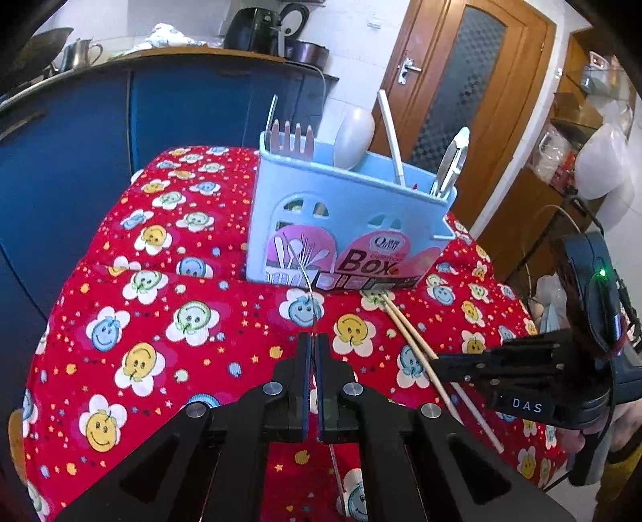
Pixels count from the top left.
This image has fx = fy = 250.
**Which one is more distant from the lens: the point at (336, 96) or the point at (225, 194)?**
The point at (336, 96) lies farther out.

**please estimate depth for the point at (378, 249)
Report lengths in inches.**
Depth: 7.5 in.

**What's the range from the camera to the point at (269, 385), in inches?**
The depth is 3.2 in.

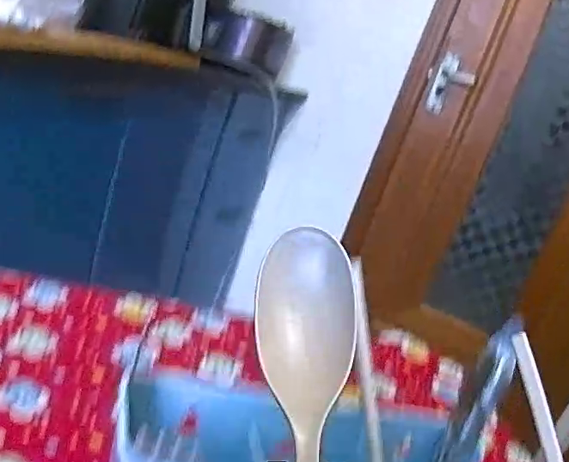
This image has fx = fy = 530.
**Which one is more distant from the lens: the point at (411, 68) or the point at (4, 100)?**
The point at (411, 68) lies farther out.

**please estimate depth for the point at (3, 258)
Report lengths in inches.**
Depth: 28.4 in.

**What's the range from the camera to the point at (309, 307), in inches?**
The depth is 5.5 in.

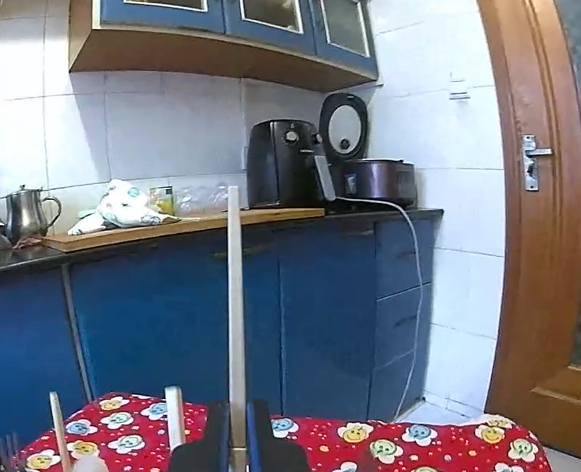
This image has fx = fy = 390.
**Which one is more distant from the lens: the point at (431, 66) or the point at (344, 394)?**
The point at (431, 66) lies farther out.

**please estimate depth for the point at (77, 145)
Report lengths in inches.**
Depth: 40.3 in.

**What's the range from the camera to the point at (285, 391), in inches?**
The depth is 36.8 in.

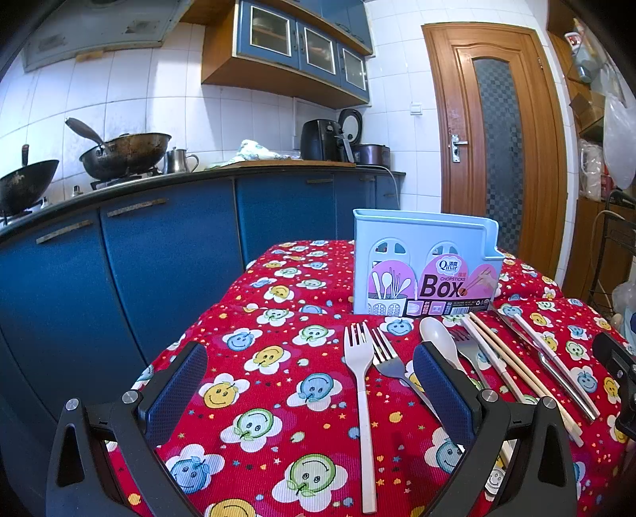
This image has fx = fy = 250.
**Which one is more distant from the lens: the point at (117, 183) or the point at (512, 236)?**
The point at (512, 236) lies farther out.

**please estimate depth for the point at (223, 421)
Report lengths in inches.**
Depth: 5.5 in.

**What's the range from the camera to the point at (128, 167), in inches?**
The depth is 21.0 in.

